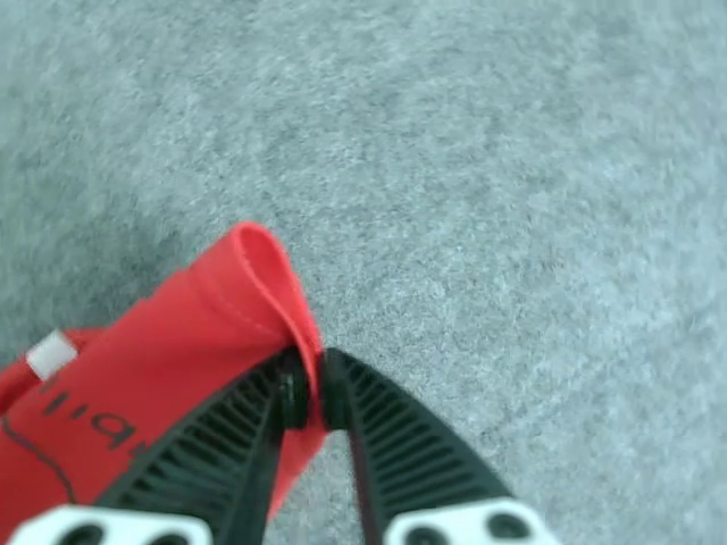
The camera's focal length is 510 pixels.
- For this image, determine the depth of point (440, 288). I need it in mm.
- ~212 millimeters
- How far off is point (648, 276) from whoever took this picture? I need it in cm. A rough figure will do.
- ~20 centimeters
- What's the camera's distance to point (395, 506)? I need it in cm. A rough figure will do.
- ~8 centimeters
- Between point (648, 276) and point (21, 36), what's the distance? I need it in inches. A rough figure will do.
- ~12 inches
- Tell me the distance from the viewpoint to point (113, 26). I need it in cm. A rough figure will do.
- ~24 centimeters
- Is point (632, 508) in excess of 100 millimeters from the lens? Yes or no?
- yes
